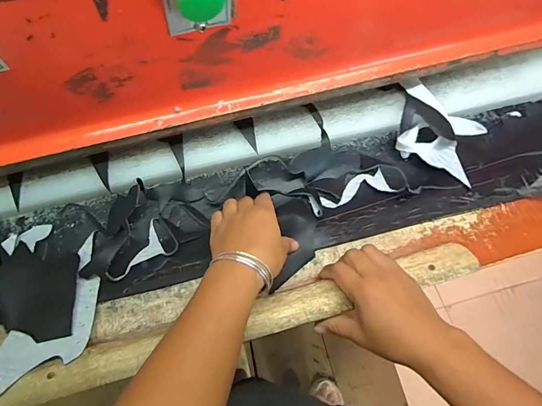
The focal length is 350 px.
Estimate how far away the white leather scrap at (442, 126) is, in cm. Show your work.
Endpoints: (401, 81), (469, 188)
True span ≈ 18.9 cm
Span in the image = √((469 − 401)² + (188 − 81)²) = 127 px
Distance = focal length × true span / span in the image = 350 × 18.9 / 127 = 52.1 cm
